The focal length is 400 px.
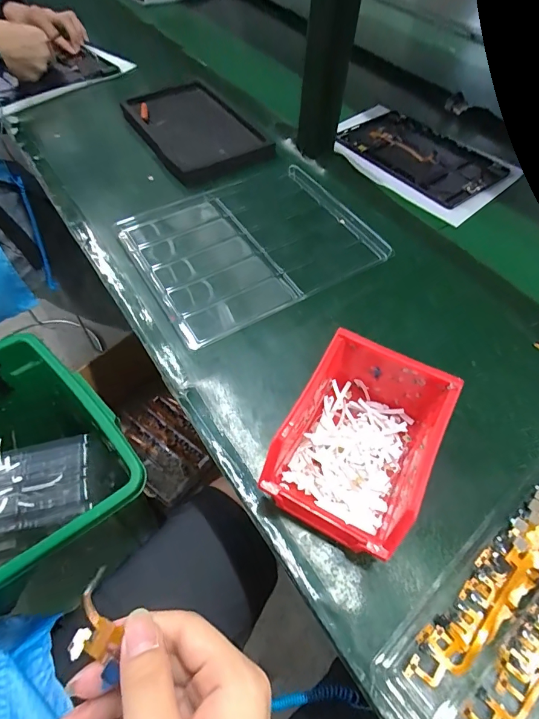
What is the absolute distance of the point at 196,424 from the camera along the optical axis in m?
0.36

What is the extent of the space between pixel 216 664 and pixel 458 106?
96.2cm

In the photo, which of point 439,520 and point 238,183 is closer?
point 439,520

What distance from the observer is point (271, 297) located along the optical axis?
448mm

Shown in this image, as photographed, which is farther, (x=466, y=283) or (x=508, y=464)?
(x=466, y=283)

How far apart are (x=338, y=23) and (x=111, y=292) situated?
16.91 inches

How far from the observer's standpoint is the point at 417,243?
0.51 metres

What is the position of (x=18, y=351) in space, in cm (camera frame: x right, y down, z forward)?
(-36.4, -1.1, 57.8)

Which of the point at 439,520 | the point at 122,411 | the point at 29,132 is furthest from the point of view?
the point at 122,411

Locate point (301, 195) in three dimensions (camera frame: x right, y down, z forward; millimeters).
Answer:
(46, -232, 564)

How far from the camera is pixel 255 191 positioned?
1.878 feet

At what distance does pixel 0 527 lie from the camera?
48.6 cm

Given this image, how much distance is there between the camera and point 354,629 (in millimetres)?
279

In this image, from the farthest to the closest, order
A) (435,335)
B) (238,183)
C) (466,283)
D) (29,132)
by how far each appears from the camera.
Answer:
(29,132) > (238,183) > (466,283) > (435,335)

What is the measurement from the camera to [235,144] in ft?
2.24

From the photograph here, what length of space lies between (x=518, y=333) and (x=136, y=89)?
0.86 meters

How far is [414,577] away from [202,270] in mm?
369

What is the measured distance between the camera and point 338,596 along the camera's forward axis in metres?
0.29

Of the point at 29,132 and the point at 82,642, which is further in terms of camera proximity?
the point at 29,132

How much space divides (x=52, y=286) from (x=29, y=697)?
700mm

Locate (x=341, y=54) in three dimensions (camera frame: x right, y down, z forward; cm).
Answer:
(9.5, -39.9, 52.2)

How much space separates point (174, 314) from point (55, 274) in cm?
59.1

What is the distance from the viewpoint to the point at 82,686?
18.2 cm
